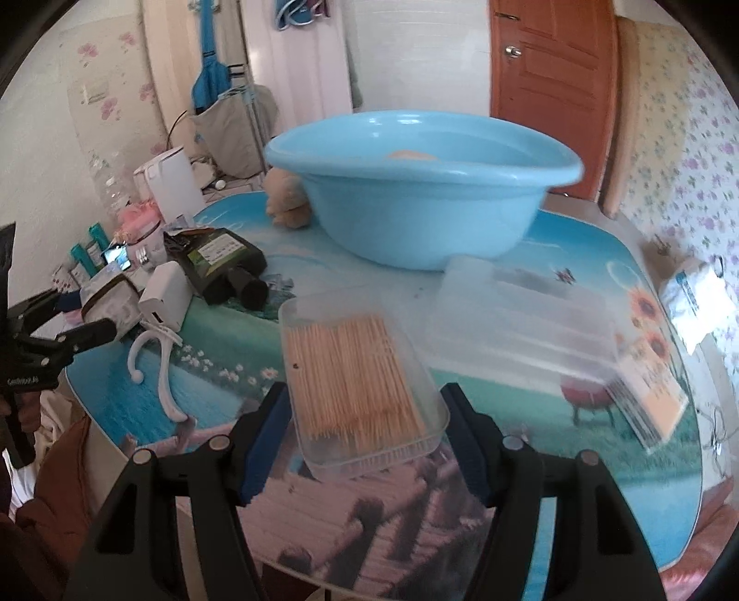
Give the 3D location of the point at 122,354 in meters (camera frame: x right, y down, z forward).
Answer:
(-0.189, 0.032, 0.160)

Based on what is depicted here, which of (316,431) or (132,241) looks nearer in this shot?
(316,431)

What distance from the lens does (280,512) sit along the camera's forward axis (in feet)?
0.305

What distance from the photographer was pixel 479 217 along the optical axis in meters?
0.133

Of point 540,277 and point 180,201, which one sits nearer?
point 540,277

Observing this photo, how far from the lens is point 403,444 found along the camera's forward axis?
0.099 meters

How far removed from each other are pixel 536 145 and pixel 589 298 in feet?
0.468

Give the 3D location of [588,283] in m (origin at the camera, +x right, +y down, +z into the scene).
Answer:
(0.172, -0.022, 0.169)

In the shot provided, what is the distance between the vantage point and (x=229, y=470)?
0.065 m

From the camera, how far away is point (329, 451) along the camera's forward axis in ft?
0.330

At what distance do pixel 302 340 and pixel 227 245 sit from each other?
0.124 m

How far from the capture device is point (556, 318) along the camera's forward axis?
118 millimetres

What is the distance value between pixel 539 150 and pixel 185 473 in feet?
0.947

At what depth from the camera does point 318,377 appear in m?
0.120

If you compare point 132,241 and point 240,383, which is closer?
point 240,383

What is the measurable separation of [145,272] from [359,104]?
1290 mm

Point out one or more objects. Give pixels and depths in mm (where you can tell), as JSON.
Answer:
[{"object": "floss box", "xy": [111, 300]}, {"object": "clear lid", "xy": [522, 323]}, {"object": "picture-printed table", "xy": [508, 407], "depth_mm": 117}, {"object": "blue basin", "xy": [415, 217], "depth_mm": 137}]

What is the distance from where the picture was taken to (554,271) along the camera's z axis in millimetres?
180
